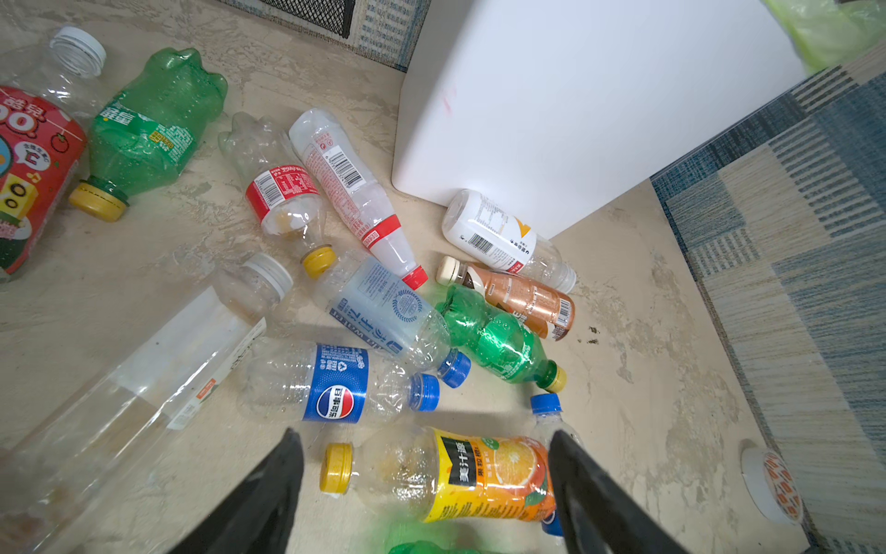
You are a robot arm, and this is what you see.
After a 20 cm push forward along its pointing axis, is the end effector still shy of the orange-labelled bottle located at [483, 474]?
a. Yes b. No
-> b. No
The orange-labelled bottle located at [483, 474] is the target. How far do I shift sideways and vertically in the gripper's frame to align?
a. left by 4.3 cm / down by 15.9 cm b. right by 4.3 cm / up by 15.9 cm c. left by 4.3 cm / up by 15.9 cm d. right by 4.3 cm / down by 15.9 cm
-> d. right by 4.3 cm / down by 15.9 cm
